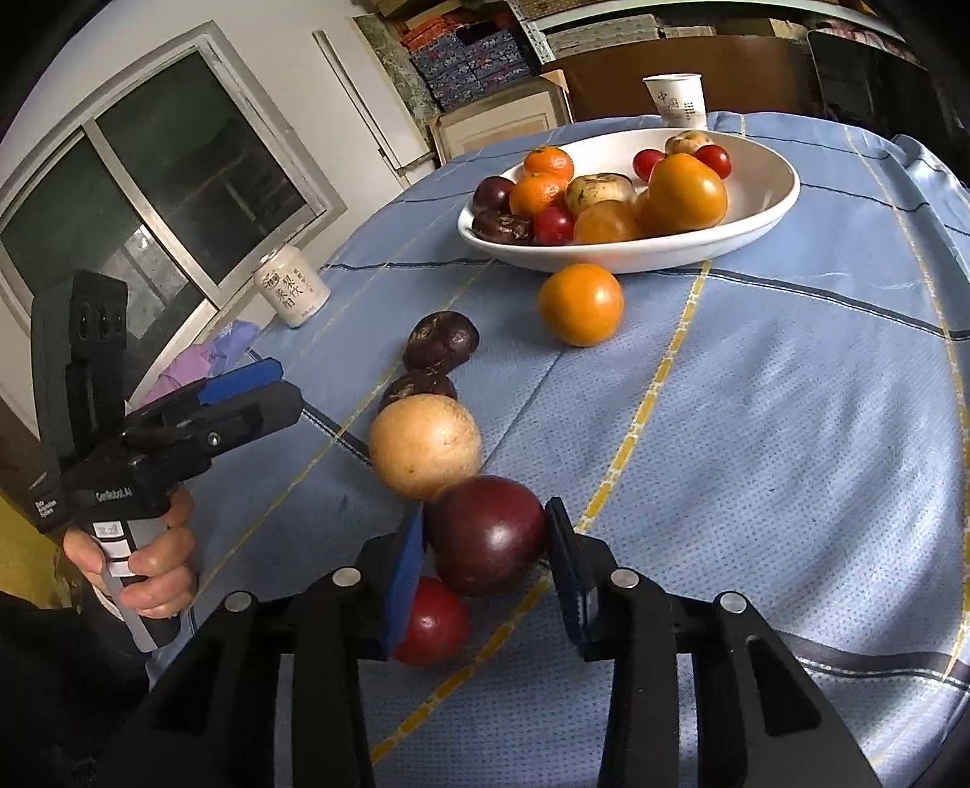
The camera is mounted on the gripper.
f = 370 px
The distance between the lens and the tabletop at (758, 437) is 110 mm.
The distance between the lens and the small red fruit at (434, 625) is 98 mm.
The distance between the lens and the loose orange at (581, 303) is 149 mm.
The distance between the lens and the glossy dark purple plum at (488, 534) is 102 mm.
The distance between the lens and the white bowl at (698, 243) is 135 mm.
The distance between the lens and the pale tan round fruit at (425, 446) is 138 mm.
